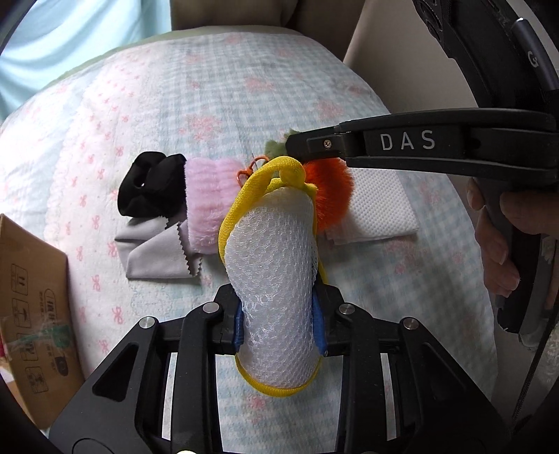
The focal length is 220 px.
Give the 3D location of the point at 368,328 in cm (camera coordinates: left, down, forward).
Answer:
(-3.2, 4.1, 6.5)

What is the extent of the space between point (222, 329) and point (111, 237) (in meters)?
0.16

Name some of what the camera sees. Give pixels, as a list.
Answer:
- white mesh sponge (276, 265)

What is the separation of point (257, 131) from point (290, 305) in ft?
0.67

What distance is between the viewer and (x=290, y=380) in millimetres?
72

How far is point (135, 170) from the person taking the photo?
0.16 m

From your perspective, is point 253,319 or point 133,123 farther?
point 133,123

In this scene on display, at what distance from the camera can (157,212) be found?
0.521 feet

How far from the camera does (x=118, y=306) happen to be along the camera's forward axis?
0.13 meters

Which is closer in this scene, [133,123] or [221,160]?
[221,160]

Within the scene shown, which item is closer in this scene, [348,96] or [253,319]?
[253,319]

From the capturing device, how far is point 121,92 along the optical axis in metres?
0.24

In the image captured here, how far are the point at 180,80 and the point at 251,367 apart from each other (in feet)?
1.19

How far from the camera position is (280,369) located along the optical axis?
0.236 ft

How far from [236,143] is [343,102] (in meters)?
0.18

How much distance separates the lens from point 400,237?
0.20 meters

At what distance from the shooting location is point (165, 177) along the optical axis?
0.498 ft

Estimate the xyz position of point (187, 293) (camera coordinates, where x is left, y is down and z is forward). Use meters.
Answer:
(0.074, 0.064, 0.153)
